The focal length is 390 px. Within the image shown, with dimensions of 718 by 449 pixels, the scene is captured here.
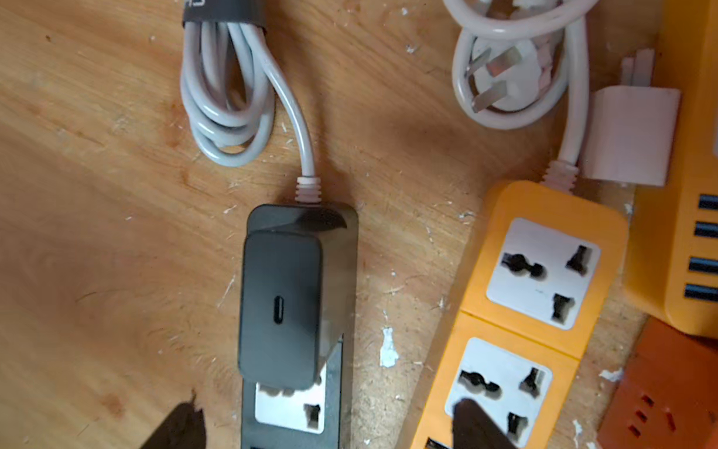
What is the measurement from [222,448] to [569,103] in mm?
245

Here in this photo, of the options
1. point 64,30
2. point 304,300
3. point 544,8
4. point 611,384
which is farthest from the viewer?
point 64,30

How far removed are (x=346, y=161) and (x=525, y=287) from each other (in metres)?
0.098

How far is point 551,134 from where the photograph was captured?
7.35 inches

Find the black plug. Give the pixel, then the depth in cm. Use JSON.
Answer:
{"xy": [279, 311], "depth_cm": 13.1}

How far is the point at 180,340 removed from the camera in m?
0.228

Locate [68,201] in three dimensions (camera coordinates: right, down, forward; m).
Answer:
(-0.183, -0.014, 0.232)

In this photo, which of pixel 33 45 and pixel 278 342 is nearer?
pixel 278 342

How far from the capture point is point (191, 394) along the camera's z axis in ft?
0.755

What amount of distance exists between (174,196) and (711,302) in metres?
0.248

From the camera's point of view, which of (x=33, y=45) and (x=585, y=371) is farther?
(x=33, y=45)

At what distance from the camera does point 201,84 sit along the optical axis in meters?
0.167

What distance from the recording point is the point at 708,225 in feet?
0.515

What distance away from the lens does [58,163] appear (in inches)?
9.09

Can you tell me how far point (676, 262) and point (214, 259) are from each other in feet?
0.689

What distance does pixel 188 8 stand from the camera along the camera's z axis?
0.170 metres

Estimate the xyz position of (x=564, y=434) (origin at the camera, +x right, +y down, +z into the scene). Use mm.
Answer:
(96, 92, 201)

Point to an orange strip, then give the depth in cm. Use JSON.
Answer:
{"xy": [554, 201], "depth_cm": 16.2}

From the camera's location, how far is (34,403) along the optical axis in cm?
25.0
